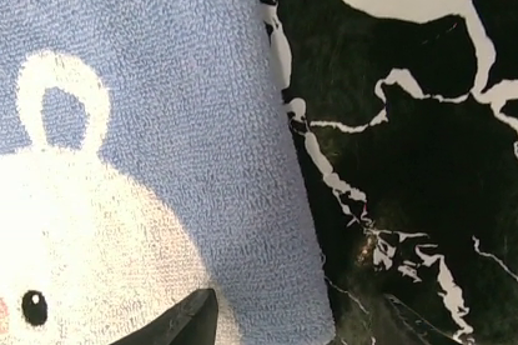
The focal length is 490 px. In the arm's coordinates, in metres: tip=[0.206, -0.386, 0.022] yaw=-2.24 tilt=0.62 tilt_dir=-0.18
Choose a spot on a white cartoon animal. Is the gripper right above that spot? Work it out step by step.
White cartoon animal: pixel (45, 255)
Where the gripper would land: (295, 307)
Error right in the image ~ -0.089 m
Error up in the image ~ 0.008 m
Image right, in the arm's axes = (cos(yaw), sin(yaw)) = (cos(-2.24), sin(-2.24)) = (-0.620, -0.784)
Image up, in the arm's axes = (-sin(yaw), cos(yaw)) = (0.784, -0.620)
Move = error right * image right + error up * image up = -0.089 * (-0.620, -0.784) + 0.008 * (0.784, -0.620) = (0.061, 0.065) m
New position = tip + move = (0.206, -0.386) + (0.061, 0.065) = (0.267, -0.321) m
Distance to move = sqrt(0.061**2 + 0.065**2) = 0.089 m
Lined up (within 0.02 m)? 0.089 >= 0.02, so no
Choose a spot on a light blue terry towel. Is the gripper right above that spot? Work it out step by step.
Light blue terry towel: pixel (97, 159)
Where the gripper would land: (295, 307)
Error right in the image ~ -0.064 m
Error up in the image ~ 0.042 m
Image right, in the arm's axes = (cos(yaw), sin(yaw)) = (cos(-2.24), sin(-2.24)) = (-0.620, -0.784)
Image up, in the arm's axes = (-sin(yaw), cos(yaw)) = (0.784, -0.620)
Move = error right * image right + error up * image up = -0.064 * (-0.620, -0.784) + 0.042 * (0.784, -0.620) = (0.073, 0.024) m
New position = tip + move = (0.206, -0.386) + (0.073, 0.024) = (0.279, -0.362) m
Distance to move = sqrt(0.073**2 + 0.024**2) = 0.077 m
Lined up (within 0.02 m)? 0.077 >= 0.02, so no
